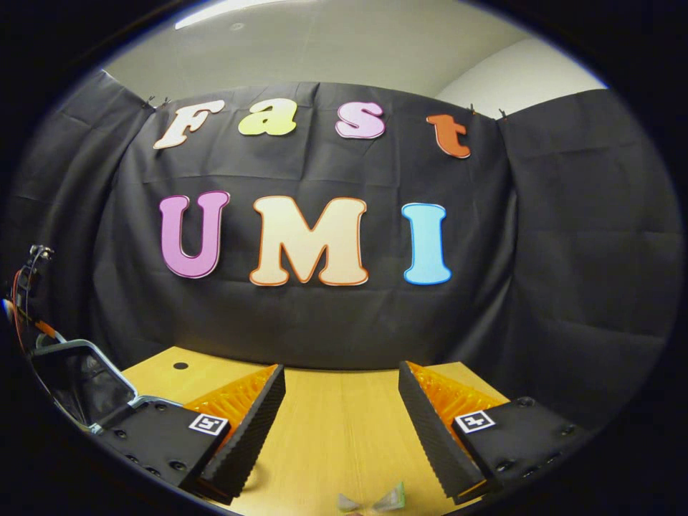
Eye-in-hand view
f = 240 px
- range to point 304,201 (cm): 69.3
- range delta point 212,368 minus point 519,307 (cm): -13.6
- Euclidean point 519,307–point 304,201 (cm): 96.6
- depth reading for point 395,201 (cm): 73.4
